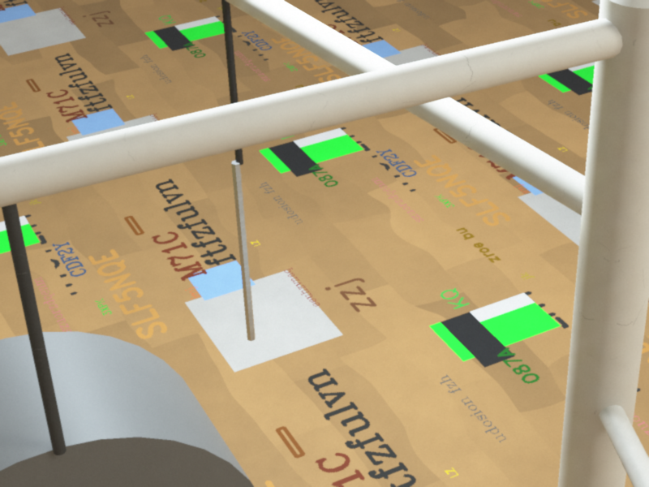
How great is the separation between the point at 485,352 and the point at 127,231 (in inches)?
8.73

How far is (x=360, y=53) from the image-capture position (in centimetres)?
39.3

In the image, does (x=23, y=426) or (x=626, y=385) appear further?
(x=626, y=385)

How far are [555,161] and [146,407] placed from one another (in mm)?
131

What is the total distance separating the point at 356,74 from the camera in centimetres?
39.3

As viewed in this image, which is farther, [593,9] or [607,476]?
[593,9]

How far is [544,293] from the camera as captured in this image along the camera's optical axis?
64.9 centimetres

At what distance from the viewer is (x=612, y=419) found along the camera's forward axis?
363 mm

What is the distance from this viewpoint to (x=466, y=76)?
29.1 centimetres

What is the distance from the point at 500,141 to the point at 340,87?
94mm

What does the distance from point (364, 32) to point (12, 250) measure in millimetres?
683

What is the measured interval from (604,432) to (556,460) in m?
0.179

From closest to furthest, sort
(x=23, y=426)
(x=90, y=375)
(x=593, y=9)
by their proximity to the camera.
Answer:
(x=23, y=426) → (x=90, y=375) → (x=593, y=9)

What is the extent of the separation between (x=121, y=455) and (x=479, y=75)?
0.410 ft

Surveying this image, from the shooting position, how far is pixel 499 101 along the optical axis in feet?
2.713

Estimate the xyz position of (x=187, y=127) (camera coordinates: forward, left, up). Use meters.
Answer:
(0.267, 0.029, 0.025)

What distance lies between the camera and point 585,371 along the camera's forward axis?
14.34 inches

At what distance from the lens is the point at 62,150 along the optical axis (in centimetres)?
25.9

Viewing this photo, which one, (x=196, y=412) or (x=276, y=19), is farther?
(x=276, y=19)

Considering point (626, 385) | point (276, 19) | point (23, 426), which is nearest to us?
point (23, 426)

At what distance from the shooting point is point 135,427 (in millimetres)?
311

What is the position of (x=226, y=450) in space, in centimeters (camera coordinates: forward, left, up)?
(33.7, 2.6, -5.5)

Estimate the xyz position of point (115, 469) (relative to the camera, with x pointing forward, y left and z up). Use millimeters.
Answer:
(310, 51, -55)
